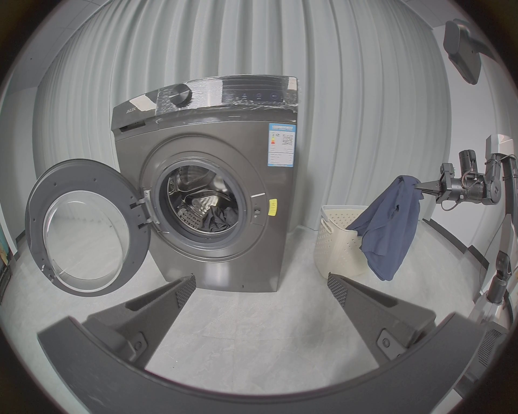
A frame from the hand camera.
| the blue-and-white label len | 0.11 m |
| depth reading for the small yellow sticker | 0.42 m |
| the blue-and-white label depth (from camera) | 0.32 m |
